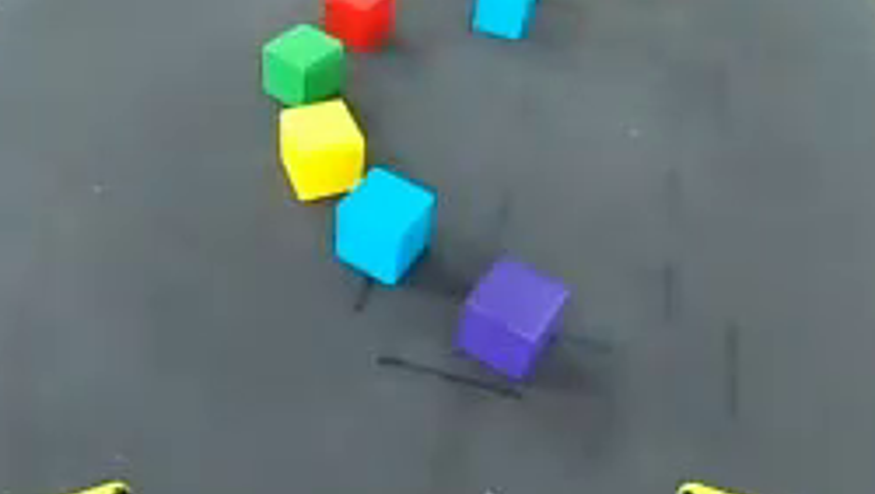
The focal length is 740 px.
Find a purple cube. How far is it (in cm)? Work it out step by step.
Position in the image: (516, 306)
Edge pixels: (487, 361), (532, 270)
Size in the image = √((532 - 487)² + (361 - 270)²) = 102 px
True size ≈ 3.8 cm
Depth = focal length × true size / size in the image = 740 × 3.8 / 102 = 27.6 cm
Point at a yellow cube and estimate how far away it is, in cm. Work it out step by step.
Position in the image: (320, 141)
Edge pixels: (314, 106), (330, 193)
Size in the image = √((330 - 314)² + (193 - 106)²) = 88 px
True size ≈ 3.9 cm
Depth = focal length × true size / size in the image = 740 × 3.9 / 88 = 32.8 cm
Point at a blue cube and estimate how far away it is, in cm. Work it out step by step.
Position in the image: (383, 229)
Edge pixels: (359, 271), (404, 180)
Size in the image = √((404 - 359)² + (271 - 180)²) = 102 px
True size ≈ 4.2 cm
Depth = focal length × true size / size in the image = 740 × 4.2 / 102 = 30.5 cm
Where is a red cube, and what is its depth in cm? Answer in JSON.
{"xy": [358, 1], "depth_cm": 40.2}
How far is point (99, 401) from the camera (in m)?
0.26
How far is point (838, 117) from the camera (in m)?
0.43
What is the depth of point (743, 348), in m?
0.30
